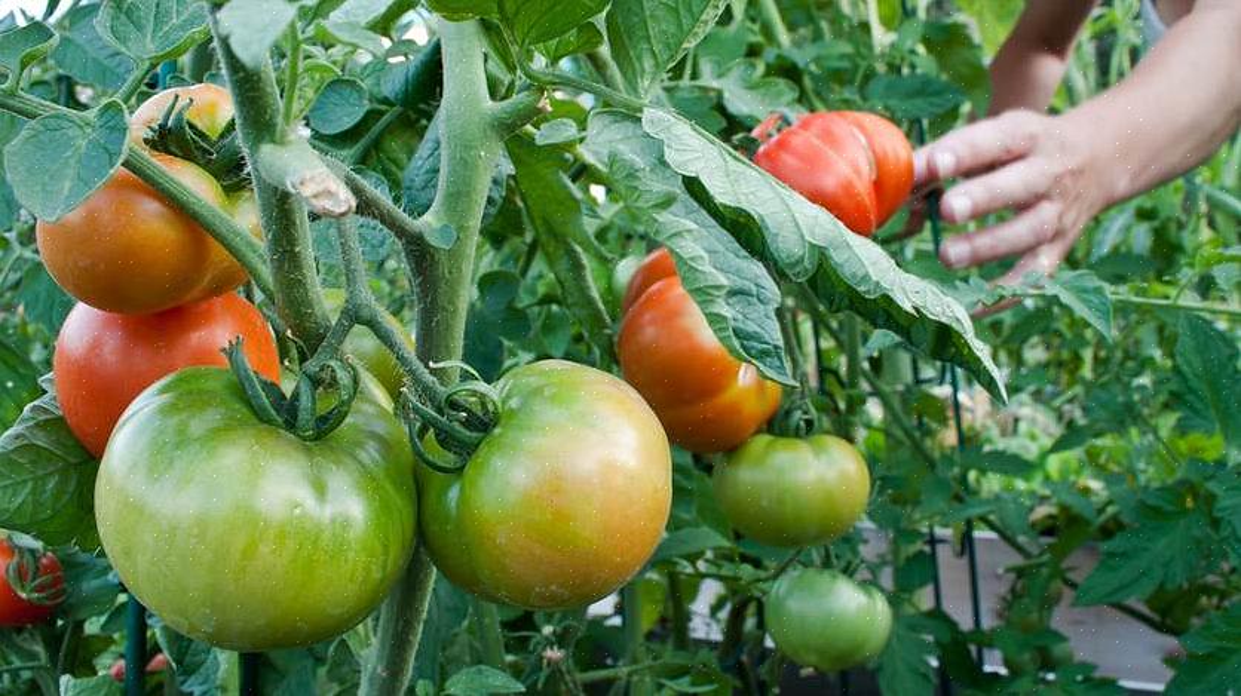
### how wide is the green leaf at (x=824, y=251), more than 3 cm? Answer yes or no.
yes

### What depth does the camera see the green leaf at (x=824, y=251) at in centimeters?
about 49.8 cm

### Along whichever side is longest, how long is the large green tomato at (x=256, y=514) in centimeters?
about 9.3 cm

